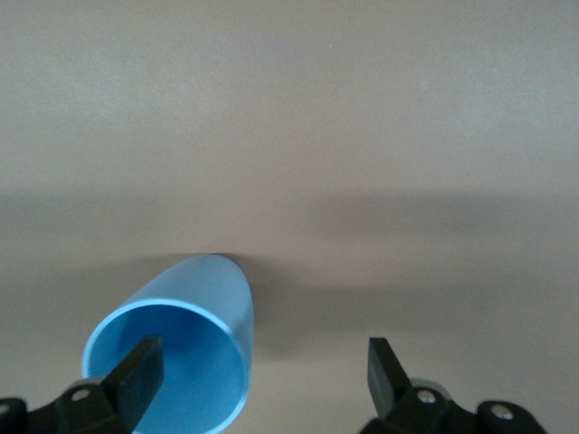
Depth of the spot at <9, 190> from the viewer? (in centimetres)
The spot at <9, 190> is at a depth of 24.6 cm.
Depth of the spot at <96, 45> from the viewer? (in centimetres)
The spot at <96, 45> is at a depth of 22.6 cm.
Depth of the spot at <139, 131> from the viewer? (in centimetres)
The spot at <139, 131> is at a depth of 23.9 cm.
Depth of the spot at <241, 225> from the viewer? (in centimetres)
The spot at <241, 225> is at a depth of 25.4 cm.
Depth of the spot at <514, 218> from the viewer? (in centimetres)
The spot at <514, 218> is at a depth of 25.5 cm.
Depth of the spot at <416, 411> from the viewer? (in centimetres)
The spot at <416, 411> is at a depth of 9.8 cm.
